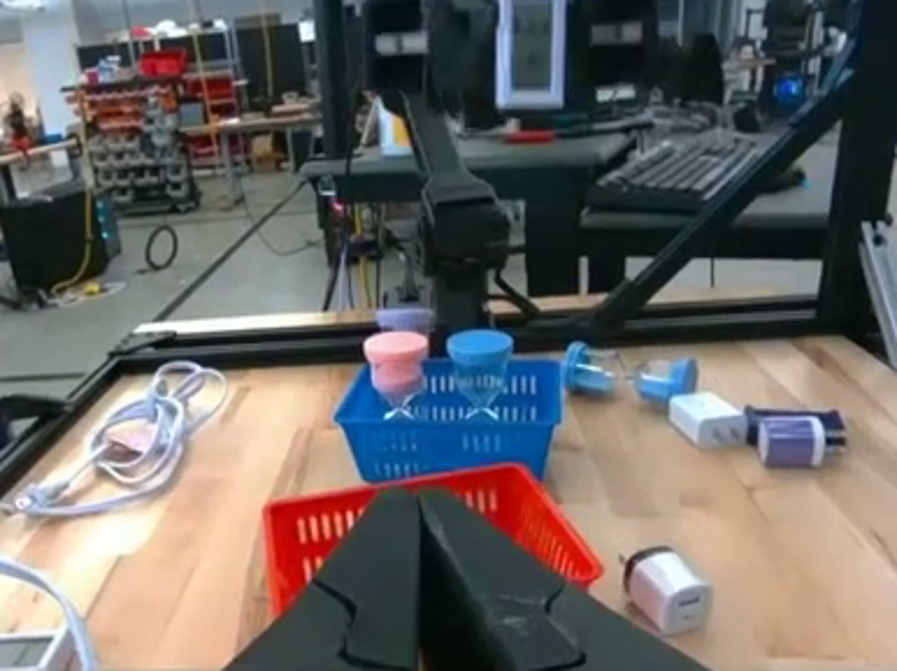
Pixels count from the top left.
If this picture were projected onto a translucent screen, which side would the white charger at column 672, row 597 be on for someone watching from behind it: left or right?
left
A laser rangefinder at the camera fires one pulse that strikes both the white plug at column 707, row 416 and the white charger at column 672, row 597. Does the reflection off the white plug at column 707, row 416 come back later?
yes
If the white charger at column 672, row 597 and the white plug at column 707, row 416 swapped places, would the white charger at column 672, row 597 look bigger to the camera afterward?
no
